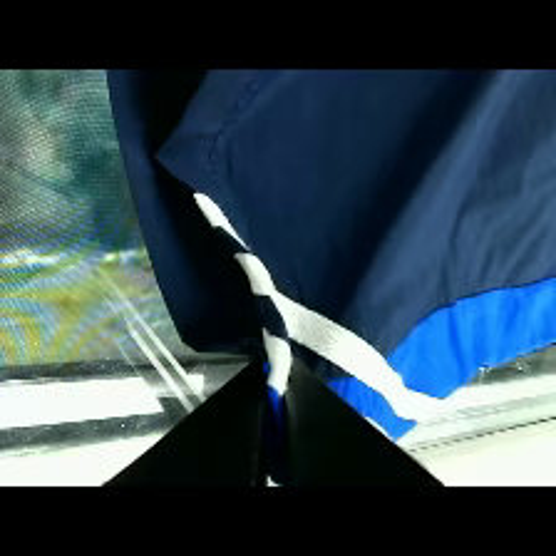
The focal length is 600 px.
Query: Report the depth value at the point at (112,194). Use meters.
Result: The point at (112,194) sits about 0.185 m away.
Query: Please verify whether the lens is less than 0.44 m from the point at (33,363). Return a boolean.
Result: true
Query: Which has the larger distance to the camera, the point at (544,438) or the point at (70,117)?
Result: Farther: the point at (544,438)
